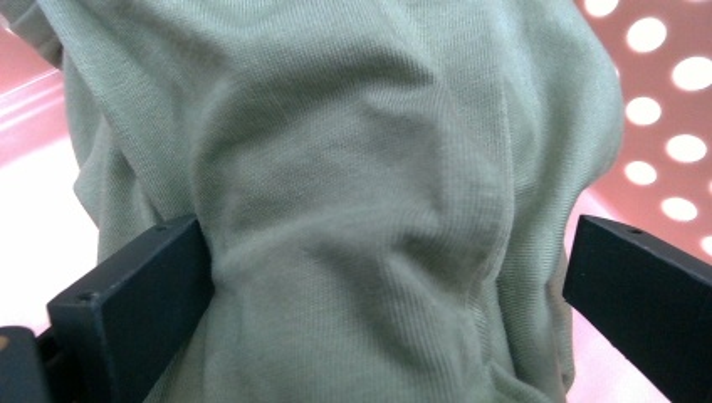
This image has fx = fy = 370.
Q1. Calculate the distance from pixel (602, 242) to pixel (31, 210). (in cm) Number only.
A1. 16.9

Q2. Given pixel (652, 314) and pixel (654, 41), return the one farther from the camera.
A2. pixel (654, 41)

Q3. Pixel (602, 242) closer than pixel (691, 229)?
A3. Yep.

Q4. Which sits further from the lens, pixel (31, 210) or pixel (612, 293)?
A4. pixel (31, 210)

